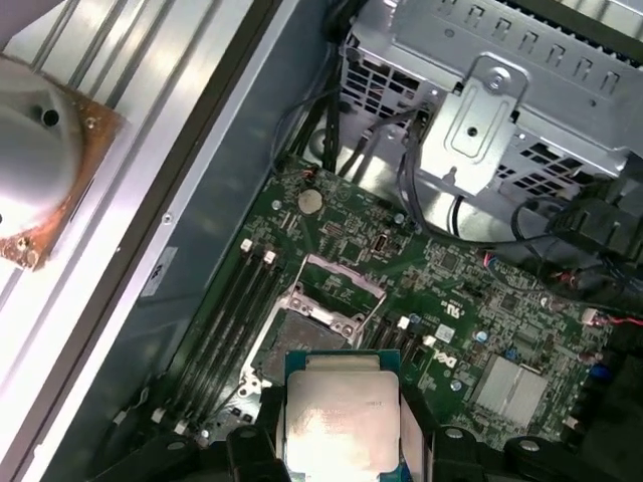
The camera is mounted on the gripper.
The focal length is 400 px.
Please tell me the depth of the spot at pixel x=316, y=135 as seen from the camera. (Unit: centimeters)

34.8

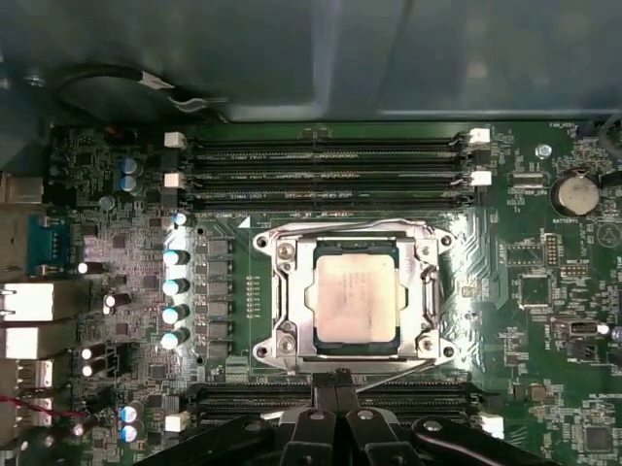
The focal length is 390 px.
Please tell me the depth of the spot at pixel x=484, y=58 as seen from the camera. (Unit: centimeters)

14.3

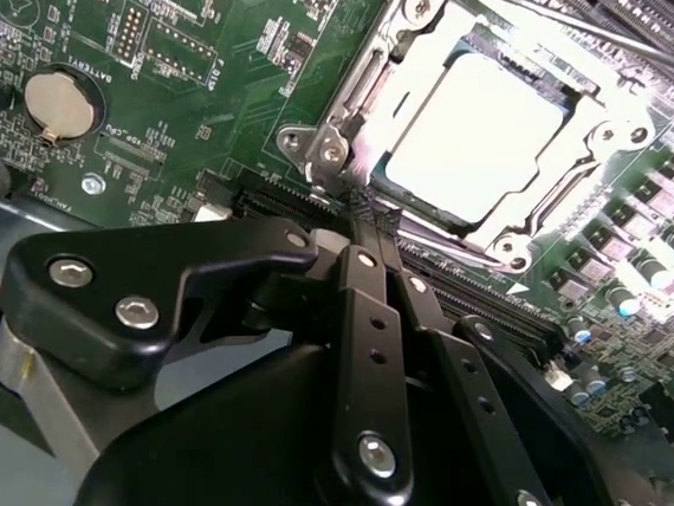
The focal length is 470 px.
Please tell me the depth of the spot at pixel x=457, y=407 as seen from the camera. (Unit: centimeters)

8.1

